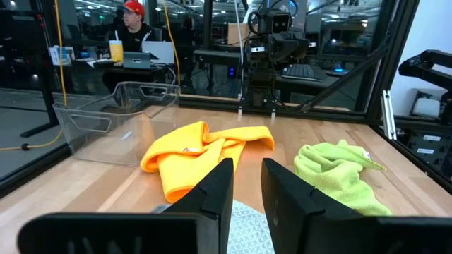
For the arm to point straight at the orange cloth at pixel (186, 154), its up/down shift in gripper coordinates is 13.0 cm down.
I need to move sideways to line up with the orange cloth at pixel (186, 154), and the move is 8.7 cm to the left.
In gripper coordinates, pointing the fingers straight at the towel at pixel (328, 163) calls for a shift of 17.3 cm to the right and 14.5 cm down.
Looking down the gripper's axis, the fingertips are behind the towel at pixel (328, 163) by 27.4 cm.
